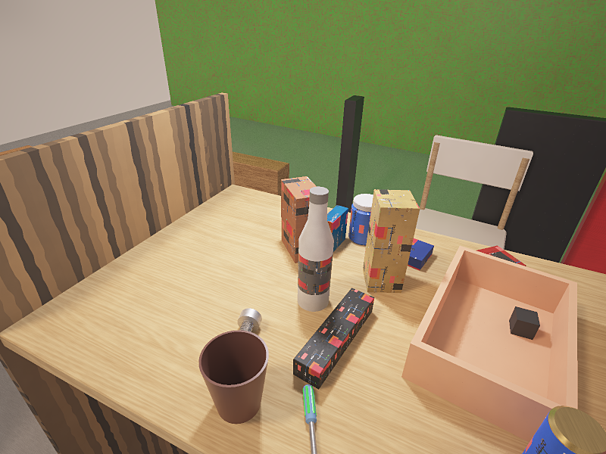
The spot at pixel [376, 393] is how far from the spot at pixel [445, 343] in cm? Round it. 16
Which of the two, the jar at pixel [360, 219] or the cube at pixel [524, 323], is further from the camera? jar
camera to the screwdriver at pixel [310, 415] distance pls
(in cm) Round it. 48
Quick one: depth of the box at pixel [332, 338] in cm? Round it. 56
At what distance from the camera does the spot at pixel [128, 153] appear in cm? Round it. 75
